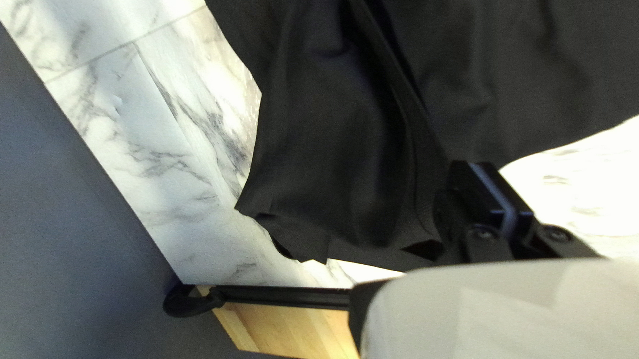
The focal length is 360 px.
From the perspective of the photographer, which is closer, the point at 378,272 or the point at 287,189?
the point at 287,189

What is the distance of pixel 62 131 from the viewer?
429 mm

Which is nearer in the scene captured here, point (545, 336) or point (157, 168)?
point (545, 336)

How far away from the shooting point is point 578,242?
10.6 centimetres

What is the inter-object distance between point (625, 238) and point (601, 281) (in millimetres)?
249

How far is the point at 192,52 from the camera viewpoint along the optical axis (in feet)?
1.008

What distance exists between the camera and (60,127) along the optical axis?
427 mm

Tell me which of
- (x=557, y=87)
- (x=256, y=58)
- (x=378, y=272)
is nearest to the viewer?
(x=557, y=87)

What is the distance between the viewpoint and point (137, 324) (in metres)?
0.503

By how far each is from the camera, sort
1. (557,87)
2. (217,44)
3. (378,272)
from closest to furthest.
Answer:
(557,87) < (217,44) < (378,272)

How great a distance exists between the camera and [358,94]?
0.248 m

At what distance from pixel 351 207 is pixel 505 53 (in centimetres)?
14.6

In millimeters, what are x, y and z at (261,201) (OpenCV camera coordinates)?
(-52, 11, 311)

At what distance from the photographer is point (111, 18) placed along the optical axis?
317 mm

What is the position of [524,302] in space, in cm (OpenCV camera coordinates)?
(3.9, 2.2, 6.9)

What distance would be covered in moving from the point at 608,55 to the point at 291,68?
191 millimetres

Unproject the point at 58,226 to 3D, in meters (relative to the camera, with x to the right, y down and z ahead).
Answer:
(-0.312, 0.045, 0.426)

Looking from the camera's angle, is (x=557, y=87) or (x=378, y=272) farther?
(x=378, y=272)

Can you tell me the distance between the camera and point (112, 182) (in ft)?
1.522

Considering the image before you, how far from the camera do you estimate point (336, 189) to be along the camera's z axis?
0.937 feet

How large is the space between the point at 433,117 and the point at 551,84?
0.070 m

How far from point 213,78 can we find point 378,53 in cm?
15.3

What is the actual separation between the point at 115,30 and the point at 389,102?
0.847ft
